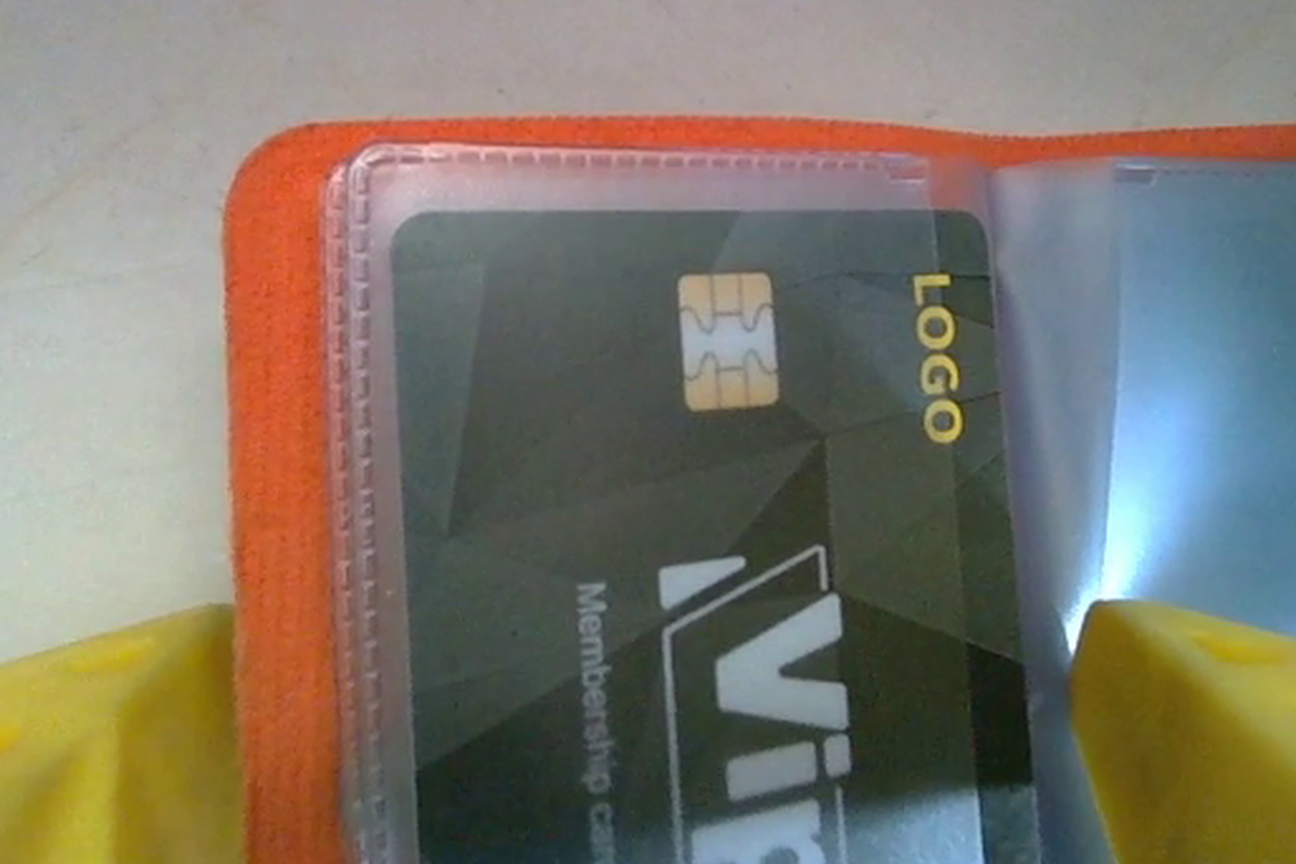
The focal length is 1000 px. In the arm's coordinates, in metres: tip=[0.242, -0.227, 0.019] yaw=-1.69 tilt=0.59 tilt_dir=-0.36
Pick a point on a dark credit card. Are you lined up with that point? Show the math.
Dark credit card: at (711, 579)
Going straight down, the gripper lands at: (664, 656)
Gap right in the picture ~ 0.002 m
Gap up in the picture ~ 0.009 m
Picture right, in the arm's axes = (cos(yaw), sin(yaw)) = (cos(-1.69), sin(-1.69)) = (-0.119, -0.993)
Picture up, in the arm's axes = (-sin(yaw), cos(yaw)) = (0.993, -0.119)
Move = gap right * picture right + gap up * picture up = 0.002 * (-0.119, -0.993) + 0.009 * (0.993, -0.119) = (0.009, -0.003) m
Target = tip + move = (0.242, -0.227) + (0.009, -0.003) = (0.251, -0.230) m
Length of the move = sqrt(0.009**2 + (-0.003)**2) = 0.009 m
Lined up (within 0.02 m)? 0.009 < 0.02, so yes
